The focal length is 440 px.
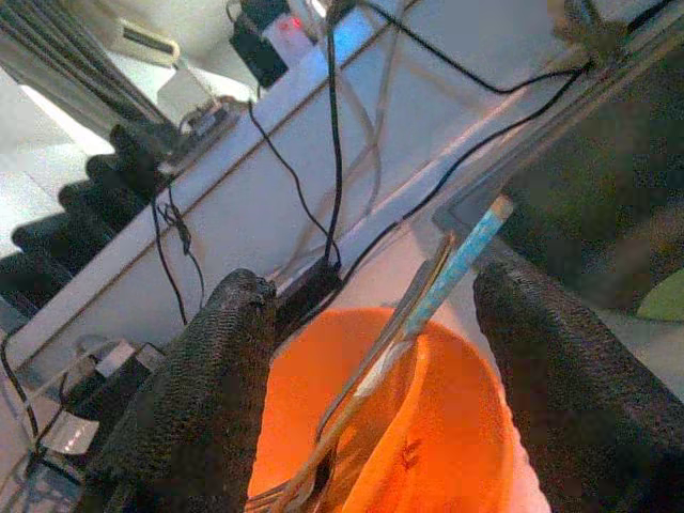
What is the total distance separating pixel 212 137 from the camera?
51.4 centimetres

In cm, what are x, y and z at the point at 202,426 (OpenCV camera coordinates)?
(-2.1, 2.5, 6.5)

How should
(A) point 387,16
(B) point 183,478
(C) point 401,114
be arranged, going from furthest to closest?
(C) point 401,114 → (A) point 387,16 → (B) point 183,478

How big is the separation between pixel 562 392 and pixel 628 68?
0.53m

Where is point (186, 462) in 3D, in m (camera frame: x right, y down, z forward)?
(-0.022, 0.029, 0.061)

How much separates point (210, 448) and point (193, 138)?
489mm

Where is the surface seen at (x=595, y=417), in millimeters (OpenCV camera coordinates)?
(36, 23, 62)

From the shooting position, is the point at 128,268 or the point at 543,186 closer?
the point at 543,186

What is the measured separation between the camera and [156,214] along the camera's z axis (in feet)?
1.85

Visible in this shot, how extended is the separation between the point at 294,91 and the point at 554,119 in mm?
302

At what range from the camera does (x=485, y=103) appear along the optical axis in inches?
21.13

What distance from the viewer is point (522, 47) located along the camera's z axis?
0.51 meters

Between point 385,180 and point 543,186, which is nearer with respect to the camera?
point 543,186

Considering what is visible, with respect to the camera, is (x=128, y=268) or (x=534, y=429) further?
(x=128, y=268)

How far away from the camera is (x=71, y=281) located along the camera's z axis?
60.6cm

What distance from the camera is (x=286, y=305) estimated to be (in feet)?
1.85

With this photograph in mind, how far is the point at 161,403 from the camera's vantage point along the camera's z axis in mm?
64

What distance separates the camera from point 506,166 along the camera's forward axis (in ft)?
1.60

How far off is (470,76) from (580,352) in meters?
0.46

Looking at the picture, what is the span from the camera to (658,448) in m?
0.05

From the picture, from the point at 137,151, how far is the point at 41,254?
0.22 metres

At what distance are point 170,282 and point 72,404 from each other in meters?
0.20

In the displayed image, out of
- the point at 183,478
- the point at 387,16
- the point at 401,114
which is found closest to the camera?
the point at 183,478
